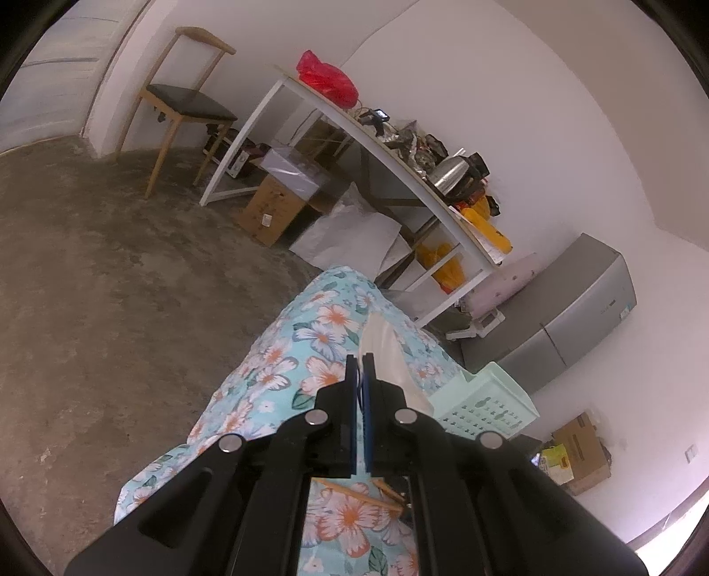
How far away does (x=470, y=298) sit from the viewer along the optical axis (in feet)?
7.033

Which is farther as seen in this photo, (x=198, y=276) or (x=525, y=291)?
(x=525, y=291)

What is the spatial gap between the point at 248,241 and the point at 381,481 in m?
1.176

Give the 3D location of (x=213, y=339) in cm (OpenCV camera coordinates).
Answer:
(-43.8, 12.7, 76.1)

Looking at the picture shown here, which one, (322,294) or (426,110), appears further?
(426,110)

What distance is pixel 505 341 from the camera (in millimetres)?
1897

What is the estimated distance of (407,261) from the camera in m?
1.786

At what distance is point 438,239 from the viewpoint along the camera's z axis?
6.954 ft

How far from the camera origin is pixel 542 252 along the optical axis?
1983 mm

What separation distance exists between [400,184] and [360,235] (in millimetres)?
649

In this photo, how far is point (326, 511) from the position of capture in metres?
0.181

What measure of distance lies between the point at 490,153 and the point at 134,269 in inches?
92.06

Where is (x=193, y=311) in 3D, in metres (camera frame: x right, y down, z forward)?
(-0.516, 0.040, 0.764)

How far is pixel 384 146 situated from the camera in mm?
804

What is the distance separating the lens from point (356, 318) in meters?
0.431

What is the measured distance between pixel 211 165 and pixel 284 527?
1762mm

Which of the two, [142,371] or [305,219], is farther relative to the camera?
[305,219]

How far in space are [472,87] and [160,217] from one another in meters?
2.299

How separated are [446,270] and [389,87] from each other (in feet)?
5.107

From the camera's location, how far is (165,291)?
0.719 m

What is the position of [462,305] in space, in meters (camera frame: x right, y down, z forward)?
(0.839, 0.053, 2.022)

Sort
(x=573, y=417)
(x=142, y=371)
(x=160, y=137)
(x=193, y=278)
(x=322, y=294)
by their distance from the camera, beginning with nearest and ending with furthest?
(x=322, y=294) < (x=142, y=371) < (x=193, y=278) < (x=160, y=137) < (x=573, y=417)

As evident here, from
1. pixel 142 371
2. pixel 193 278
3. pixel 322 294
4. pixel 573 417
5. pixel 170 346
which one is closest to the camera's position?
pixel 322 294
